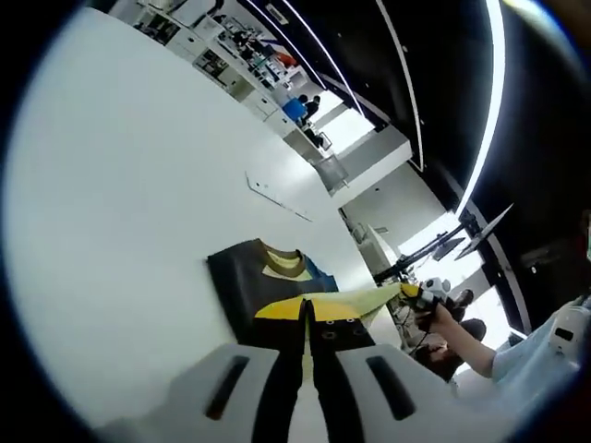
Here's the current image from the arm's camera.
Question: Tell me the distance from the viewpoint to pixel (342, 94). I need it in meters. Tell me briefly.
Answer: The range from the camera to pixel (342, 94) is 5.557 m.

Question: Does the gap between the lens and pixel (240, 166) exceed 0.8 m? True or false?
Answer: false

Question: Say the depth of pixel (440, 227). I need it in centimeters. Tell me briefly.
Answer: Pixel (440, 227) has a depth from the camera of 409.3 cm.

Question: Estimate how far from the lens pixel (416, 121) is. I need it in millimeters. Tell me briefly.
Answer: Pixel (416, 121) sits 2968 mm from the camera.

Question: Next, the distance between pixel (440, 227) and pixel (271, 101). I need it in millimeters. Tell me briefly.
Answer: The actual distance between pixel (440, 227) and pixel (271, 101) is close to 4667 mm.

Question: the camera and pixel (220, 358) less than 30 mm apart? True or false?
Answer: false

